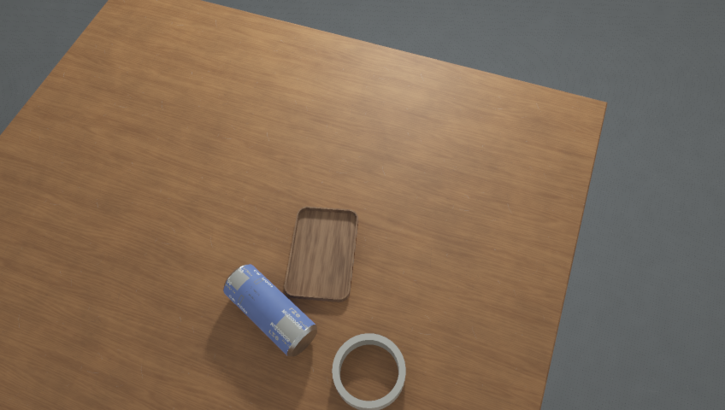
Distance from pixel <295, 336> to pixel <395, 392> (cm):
14.2 cm
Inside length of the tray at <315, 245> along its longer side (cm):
13.5 cm
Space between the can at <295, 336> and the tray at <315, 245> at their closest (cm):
1.0 cm
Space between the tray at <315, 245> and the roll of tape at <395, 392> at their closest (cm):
5.8 cm
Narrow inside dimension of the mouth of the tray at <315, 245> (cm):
8.7 cm
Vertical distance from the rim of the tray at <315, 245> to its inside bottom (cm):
0.9 cm
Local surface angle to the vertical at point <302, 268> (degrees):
90°
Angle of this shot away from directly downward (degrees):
28°
